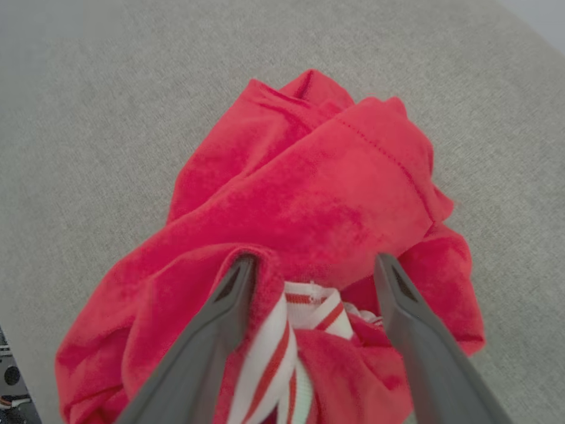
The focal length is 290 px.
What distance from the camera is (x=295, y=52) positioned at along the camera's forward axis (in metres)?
0.221

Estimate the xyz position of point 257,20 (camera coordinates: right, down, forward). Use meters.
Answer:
(-0.021, -0.157, 0.236)

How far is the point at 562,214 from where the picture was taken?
6.39 inches

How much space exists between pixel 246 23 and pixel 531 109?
228 millimetres

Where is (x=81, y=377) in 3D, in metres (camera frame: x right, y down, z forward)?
(-0.086, 0.071, 0.128)

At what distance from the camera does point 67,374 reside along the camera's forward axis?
0.431ft

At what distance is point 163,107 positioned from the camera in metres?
0.223

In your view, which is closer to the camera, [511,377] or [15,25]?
[511,377]

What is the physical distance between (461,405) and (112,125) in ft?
0.859

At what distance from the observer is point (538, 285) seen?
5.96 inches

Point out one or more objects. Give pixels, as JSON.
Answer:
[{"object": "garment", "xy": [314, 194]}]

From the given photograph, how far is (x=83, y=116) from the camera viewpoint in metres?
0.237

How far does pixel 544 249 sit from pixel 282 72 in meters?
0.211

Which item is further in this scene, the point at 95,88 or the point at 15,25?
the point at 15,25

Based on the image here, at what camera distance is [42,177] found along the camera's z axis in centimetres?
23.4

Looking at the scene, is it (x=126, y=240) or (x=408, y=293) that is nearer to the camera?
(x=408, y=293)

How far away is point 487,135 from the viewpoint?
184 mm

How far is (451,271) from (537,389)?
8.7 cm
